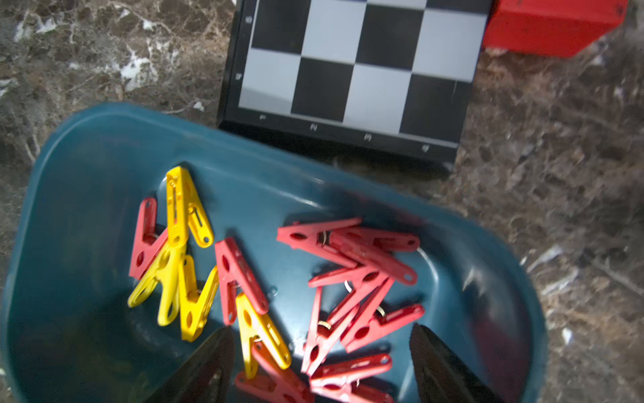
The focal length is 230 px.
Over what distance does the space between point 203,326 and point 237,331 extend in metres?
0.03

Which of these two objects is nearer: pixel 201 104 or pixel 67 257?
pixel 67 257

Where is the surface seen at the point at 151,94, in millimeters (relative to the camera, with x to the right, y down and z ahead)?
(-132, -83, 178)

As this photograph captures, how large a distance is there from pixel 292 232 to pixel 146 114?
0.10 metres

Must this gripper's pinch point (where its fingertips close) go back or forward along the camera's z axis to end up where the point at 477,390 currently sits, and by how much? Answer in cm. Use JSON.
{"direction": "back", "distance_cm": 3.2}

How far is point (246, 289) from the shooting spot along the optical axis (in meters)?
0.15

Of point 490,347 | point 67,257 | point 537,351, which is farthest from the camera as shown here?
point 67,257

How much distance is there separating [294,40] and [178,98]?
4.12 inches

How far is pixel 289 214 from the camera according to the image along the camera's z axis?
161 millimetres

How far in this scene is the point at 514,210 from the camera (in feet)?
0.48

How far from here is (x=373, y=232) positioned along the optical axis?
0.15m

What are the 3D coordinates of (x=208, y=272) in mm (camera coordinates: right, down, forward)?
(-82, 45, 170)

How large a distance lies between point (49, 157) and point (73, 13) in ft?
0.53

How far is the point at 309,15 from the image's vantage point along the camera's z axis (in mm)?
131

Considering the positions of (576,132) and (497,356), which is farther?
(576,132)

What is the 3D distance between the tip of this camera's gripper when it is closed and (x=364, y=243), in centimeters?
6.2

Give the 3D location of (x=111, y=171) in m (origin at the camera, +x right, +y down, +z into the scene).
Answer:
(-0.127, -0.021, 0.138)

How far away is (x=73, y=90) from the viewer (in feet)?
0.62

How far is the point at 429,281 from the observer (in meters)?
0.15

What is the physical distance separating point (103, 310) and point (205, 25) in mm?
207

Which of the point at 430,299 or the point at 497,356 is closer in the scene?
the point at 497,356

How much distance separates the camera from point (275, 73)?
0.14m

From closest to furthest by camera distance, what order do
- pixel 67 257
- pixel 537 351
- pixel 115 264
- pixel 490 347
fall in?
pixel 537 351, pixel 490 347, pixel 67 257, pixel 115 264

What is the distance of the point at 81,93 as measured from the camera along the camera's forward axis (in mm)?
187

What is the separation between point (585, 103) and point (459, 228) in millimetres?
139

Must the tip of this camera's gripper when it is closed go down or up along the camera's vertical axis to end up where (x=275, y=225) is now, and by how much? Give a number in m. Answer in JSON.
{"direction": "up", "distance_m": 0.038}

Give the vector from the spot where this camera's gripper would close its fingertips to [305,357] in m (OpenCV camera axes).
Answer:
(-0.009, 0.043, 0.056)
